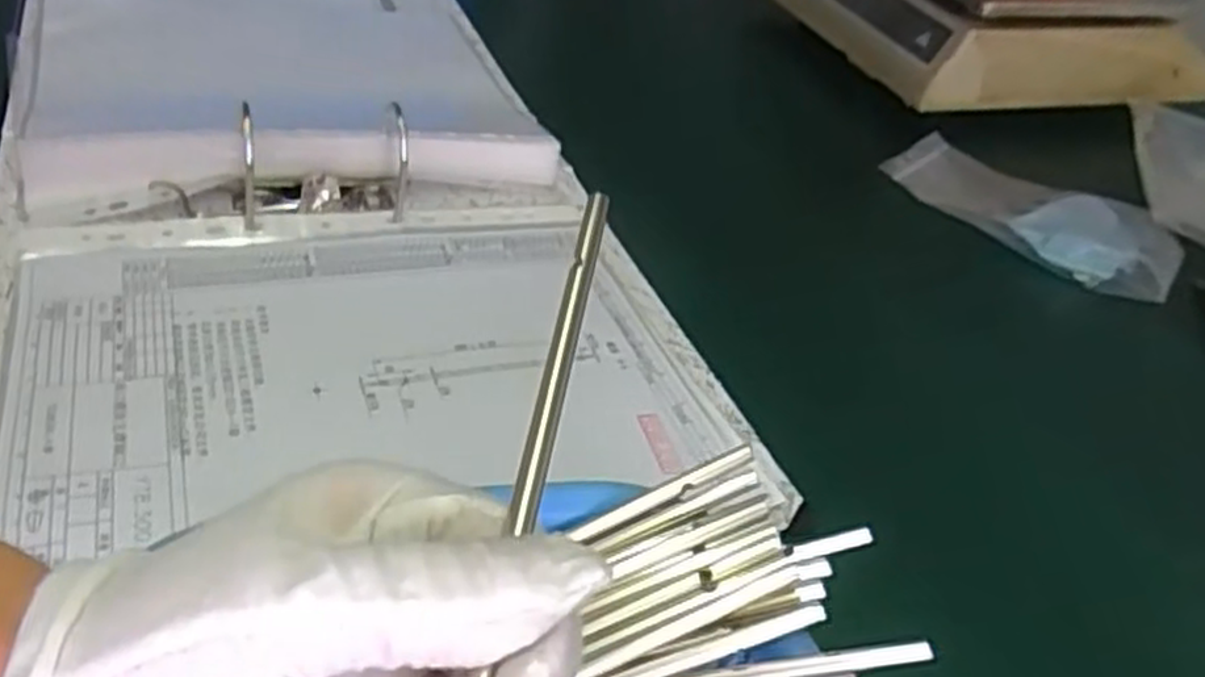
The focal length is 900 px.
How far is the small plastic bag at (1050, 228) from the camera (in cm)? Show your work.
Edges: (882, 163), (1178, 272)
Physical size: about 21.8 cm
Size in the image = sqrt((1178 - 882)^2 + (272 - 163)^2) = 315 px
Depth = focal length * physical size / size in the image = 900 * 21.8 / 315 = 62.3 cm
